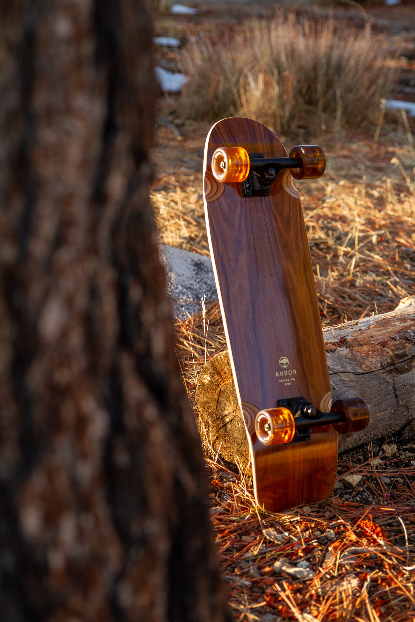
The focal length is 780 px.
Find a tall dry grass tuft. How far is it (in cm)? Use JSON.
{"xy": [288, 74], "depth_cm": 342.0}
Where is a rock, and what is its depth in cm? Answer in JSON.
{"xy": [187, 278], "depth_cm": 215.0}
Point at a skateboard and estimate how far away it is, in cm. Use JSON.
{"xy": [272, 310], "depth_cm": 151.7}
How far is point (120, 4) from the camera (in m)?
0.915
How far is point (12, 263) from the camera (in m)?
0.905
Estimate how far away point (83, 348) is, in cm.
93.3
